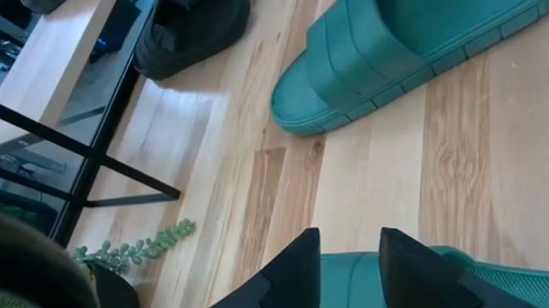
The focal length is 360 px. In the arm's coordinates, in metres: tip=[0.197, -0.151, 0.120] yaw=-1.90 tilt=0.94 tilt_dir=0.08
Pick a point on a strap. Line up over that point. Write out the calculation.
Strap: at (359, 59)
Spot straight below the gripper: (444, 305)
Gap right in the picture: about -0.022 m
Gap up in the picture: about 0.167 m
Picture right, in the arm's axes = (cos(yaw), sin(yaw)) = (cos(-1.90), sin(-1.90)) = (-0.323, -0.946)
Picture up, in the arm's axes = (-sin(yaw), cos(yaw)) = (0.946, -0.323)
Move = gap right * picture right + gap up * picture up = -0.022 * (-0.323, -0.946) + 0.167 * (0.946, -0.323) = (0.165, -0.033) m
New position = tip + move = (0.197, -0.151) + (0.165, -0.033) = (0.362, -0.184) m
Distance to move = sqrt(0.165^2 + (-0.033)^2) = 0.168 m
Lined up before moving (within 0.02 m)? 0.168 >= 0.02, so no
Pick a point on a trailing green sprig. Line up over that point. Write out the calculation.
Trailing green sprig: at (116, 257)
Spot straight below the gripper: (444, 305)
Gap right in the picture: about -0.315 m
Gap up in the picture: about 0.068 m
Picture right, in the arm's axes = (cos(yaw), sin(yaw)) = (cos(-1.90), sin(-1.90)) = (-0.323, -0.946)
Picture up, in the arm's axes = (-sin(yaw), cos(yaw)) = (0.946, -0.323)
Move = gap right * picture right + gap up * picture up = -0.315 * (-0.323, -0.946) + 0.068 * (0.946, -0.323) = (0.166, 0.276) m
New position = tip + move = (0.197, -0.151) + (0.166, 0.276) = (0.363, 0.125) m
Distance to move = sqrt(0.166^2 + 0.276^2) = 0.322 m
Lined up before moving (within 0.02 m)? 0.322 >= 0.02, so no
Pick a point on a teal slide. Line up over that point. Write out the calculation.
Teal slide: at (342, 85)
Spot straight below the gripper: (444, 305)
Gap right in the picture: about -0.042 m
Gap up in the picture: about 0.161 m
Picture right, in the arm's axes = (cos(yaw), sin(yaw)) = (cos(-1.90), sin(-1.90)) = (-0.323, -0.946)
Picture up, in the arm's axes = (-sin(yaw), cos(yaw)) = (0.946, -0.323)
Move = gap right * picture right + gap up * picture up = -0.042 * (-0.323, -0.946) + 0.161 * (0.946, -0.323) = (0.166, -0.012) m
New position = tip + move = (0.197, -0.151) + (0.166, -0.012) = (0.363, -0.163) m
Distance to move = sqrt(0.166^2 + (-0.012)^2) = 0.166 m
Lined up before moving (within 0.02 m)? 0.166 >= 0.02, so no
